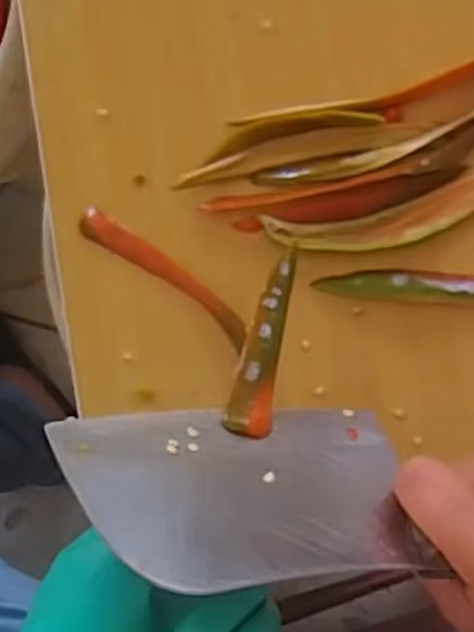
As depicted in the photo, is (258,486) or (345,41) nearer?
(258,486)

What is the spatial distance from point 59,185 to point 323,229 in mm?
148

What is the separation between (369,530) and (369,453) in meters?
0.041

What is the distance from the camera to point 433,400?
41.9 centimetres

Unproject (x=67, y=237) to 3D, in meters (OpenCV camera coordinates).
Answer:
(-0.095, -0.043, 0.441)

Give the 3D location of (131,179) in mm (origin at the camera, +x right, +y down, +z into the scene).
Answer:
(-59, -75, 445)

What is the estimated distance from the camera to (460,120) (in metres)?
0.425

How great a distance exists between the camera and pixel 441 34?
44.1cm

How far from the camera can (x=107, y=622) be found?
0.865 ft

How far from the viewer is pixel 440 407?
41.7 centimetres

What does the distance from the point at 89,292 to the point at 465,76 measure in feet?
0.754

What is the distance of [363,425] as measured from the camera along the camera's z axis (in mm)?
338

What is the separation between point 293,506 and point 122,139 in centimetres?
24.5

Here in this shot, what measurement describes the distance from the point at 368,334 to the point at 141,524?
0.204 meters

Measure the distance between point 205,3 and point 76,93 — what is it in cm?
8.8

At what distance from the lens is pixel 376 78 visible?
438mm

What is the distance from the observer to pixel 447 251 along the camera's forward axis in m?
0.424

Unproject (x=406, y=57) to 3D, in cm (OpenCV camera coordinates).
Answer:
(8.9, -13.7, 44.1)

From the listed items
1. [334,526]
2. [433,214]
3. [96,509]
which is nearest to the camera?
[96,509]

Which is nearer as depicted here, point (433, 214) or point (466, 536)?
point (466, 536)

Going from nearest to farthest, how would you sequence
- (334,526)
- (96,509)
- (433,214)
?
(96,509) → (334,526) → (433,214)

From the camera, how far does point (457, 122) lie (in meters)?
0.426
